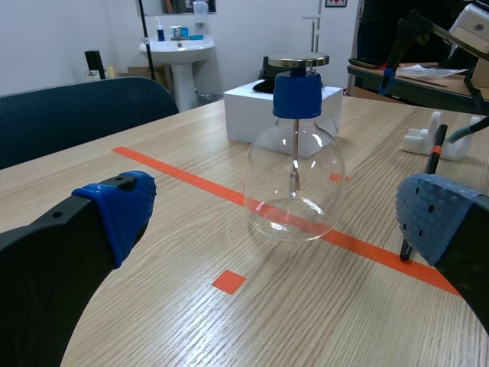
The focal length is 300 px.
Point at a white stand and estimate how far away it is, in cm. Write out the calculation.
Position in the image: (184, 84)
Edge pixels: (174, 88), (194, 85)
Span in the image = √((194 - 174)² + (88 - 85)²) = 20 px
Actual span ≈ 16.2 cm
Distance = focal length · actual span / span in the image = 300 · 16.2 / 20 = 243.0 cm
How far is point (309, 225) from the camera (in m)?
0.26
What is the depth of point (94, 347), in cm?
18.9
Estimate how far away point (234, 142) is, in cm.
49.2
